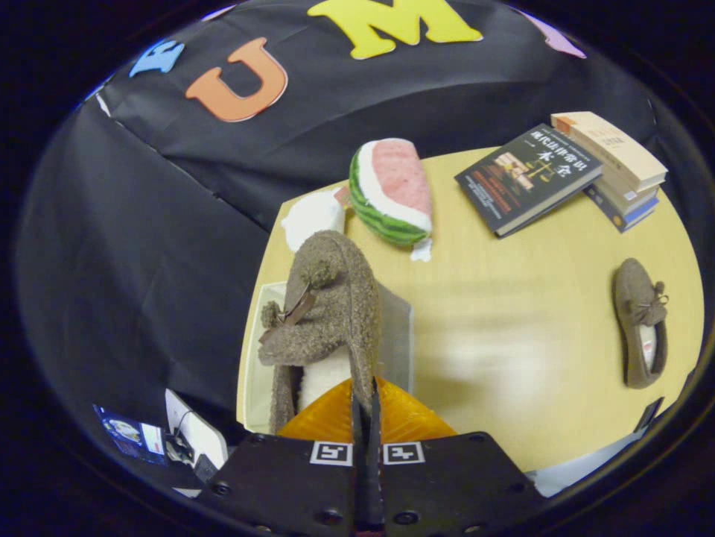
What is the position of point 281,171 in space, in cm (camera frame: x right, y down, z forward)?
(-27.4, -39.0, 75.4)

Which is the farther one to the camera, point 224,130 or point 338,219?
point 224,130

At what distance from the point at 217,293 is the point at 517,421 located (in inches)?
43.09

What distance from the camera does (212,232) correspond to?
34.07 inches

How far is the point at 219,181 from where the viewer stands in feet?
2.592

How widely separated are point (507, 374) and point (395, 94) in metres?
0.738

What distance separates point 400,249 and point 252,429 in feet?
1.479

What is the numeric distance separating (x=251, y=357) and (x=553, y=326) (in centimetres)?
45.3

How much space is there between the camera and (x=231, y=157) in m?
0.685

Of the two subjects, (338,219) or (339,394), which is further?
(338,219)

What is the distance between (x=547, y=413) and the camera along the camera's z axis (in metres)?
0.191

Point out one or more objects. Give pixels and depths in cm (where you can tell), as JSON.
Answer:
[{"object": "dark book", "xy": [526, 177], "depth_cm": 30.7}, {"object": "yellow table", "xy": [508, 297], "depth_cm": 32.0}, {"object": "open storage box", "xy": [255, 373], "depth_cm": 29.8}, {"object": "fuzzy brown shoe", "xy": [325, 313]}, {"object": "plush watermelon slice", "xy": [392, 189], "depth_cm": 38.6}]

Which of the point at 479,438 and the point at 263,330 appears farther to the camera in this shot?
the point at 263,330

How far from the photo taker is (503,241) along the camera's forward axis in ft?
1.196

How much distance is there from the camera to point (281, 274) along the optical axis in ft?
2.014

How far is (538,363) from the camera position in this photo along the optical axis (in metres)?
0.244

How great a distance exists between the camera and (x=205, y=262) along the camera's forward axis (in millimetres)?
855

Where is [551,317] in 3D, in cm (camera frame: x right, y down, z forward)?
(29.0, 8.3, 26.5)
